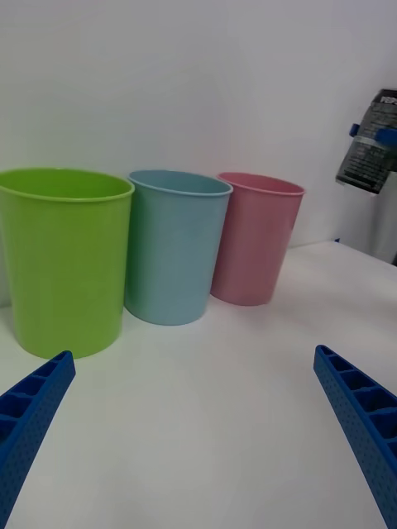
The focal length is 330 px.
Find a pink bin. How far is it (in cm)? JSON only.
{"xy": [260, 221], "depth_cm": 54.9}
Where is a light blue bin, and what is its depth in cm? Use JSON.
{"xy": [175, 232], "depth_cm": 46.0}
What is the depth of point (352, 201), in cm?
106.0
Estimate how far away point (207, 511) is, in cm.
28.9
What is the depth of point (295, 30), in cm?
63.9
